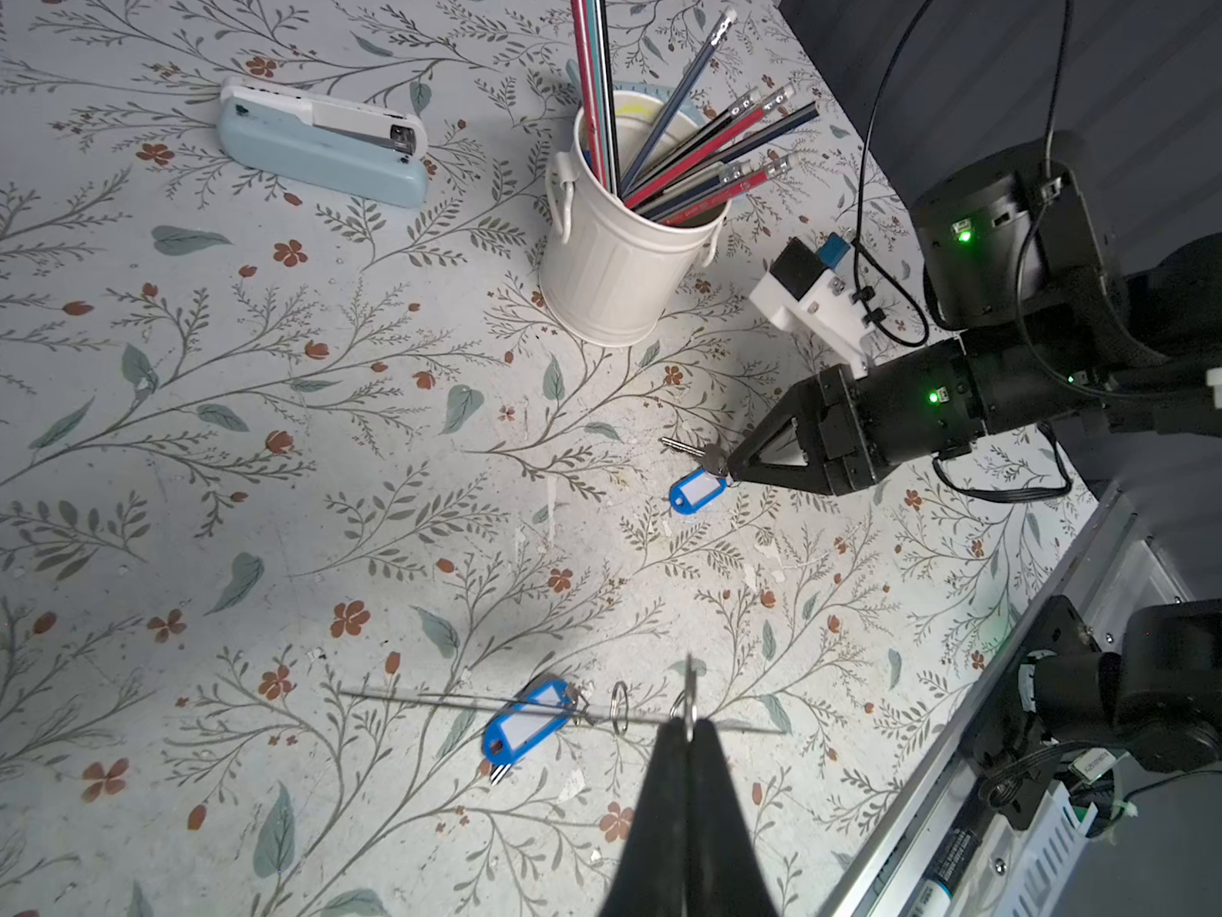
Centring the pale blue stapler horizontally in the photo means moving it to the right.
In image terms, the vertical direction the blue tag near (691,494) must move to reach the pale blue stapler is up.
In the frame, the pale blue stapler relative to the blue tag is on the left.
